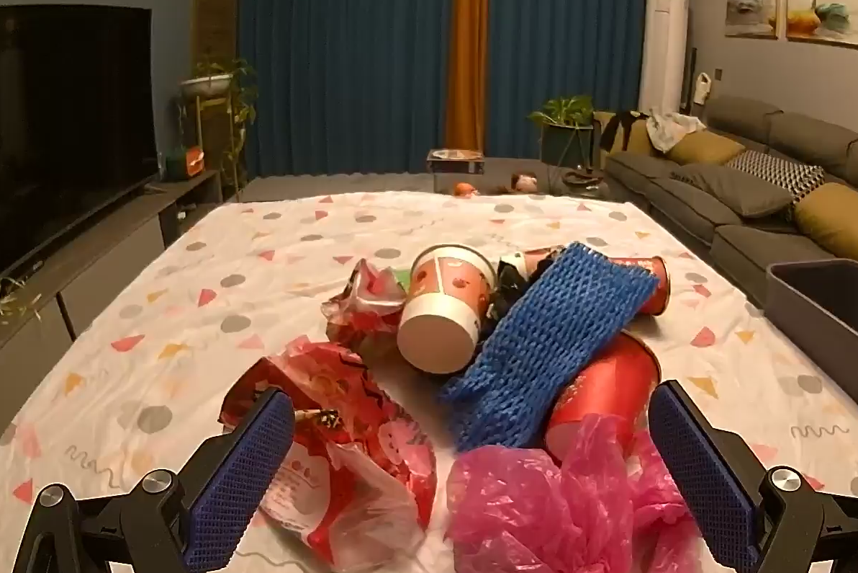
Taking its longest dimension, the paper cup seen at <450, 280> measures about 10.0 cm.
